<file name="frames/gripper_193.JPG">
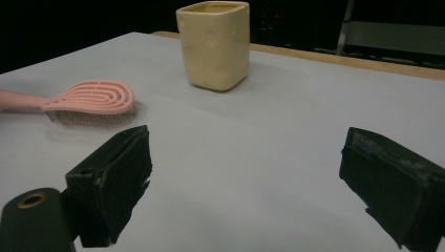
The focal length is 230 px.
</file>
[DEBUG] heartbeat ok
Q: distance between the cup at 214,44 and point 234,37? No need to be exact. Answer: 30 millimeters
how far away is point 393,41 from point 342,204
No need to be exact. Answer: It's about 1650 millimeters.
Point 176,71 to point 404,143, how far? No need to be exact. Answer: The distance is about 346 millimeters.
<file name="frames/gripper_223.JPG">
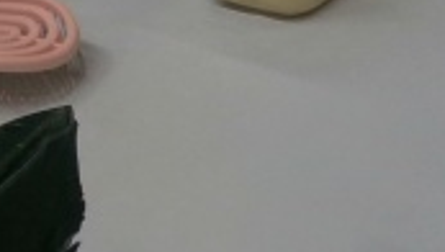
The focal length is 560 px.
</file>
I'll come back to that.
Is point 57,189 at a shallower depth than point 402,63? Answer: Yes
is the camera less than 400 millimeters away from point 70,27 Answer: Yes
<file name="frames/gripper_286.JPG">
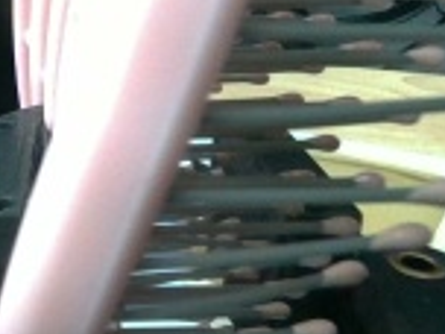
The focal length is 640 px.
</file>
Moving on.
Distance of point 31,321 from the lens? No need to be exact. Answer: Roughly 56 millimeters from the viewpoint.
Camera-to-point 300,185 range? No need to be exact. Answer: The depth is 71 millimeters.
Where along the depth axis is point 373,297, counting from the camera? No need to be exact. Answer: Point 373,297 sits about 75 millimeters away.
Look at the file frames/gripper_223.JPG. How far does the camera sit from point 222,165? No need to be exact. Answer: 239 millimeters, roughly.
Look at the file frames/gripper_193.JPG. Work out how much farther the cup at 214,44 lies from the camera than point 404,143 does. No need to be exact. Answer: Close to 65 millimeters.
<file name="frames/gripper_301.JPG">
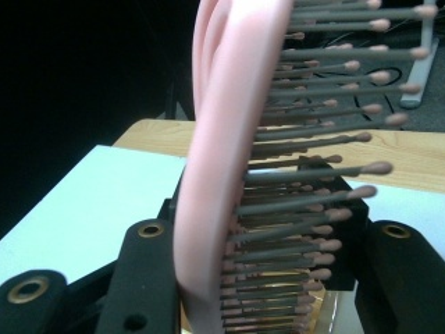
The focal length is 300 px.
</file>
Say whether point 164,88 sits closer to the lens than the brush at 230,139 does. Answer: No
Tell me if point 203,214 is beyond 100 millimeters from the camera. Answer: No
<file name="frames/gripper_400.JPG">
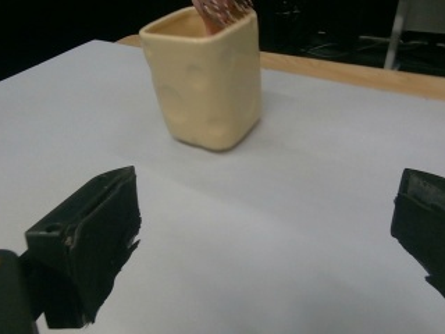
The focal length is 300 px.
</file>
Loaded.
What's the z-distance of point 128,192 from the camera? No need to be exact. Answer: Roughly 85 millimeters from the viewpoint.
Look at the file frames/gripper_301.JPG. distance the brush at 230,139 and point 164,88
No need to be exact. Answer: Around 1458 millimeters.
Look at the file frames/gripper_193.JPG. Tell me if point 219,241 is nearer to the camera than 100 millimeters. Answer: No
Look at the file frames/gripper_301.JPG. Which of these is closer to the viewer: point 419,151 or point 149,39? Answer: Point 419,151 is in front.
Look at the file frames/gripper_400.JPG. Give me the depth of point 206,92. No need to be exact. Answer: It's about 247 millimeters away.
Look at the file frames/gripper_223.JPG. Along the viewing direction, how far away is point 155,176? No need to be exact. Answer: That's 239 millimeters.
